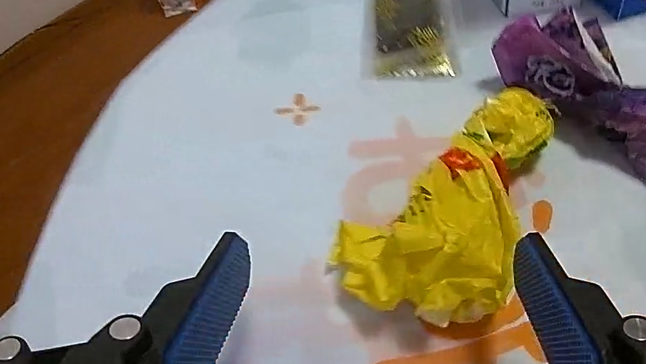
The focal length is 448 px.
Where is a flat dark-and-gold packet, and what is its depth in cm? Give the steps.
Pixel: (409, 6)
Opposite edges: (372, 20), (442, 6)
Span in pixels = √((442 - 372)² + (20 - 6)²) = 71 px
Physical span ≈ 3.9 cm
Distance from the camera = focal length · physical span / span in pixels = 448 · 3.9 / 71 = 24.6 cm
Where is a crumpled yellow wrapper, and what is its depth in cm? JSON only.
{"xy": [443, 223], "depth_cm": 12.6}
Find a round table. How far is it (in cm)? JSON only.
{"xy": [265, 201], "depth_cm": 17.0}
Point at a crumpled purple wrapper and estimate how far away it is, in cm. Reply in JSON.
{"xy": [633, 107], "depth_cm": 15.6}
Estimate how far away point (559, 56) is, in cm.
17.3
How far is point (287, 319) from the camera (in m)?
0.138
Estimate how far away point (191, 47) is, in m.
0.241
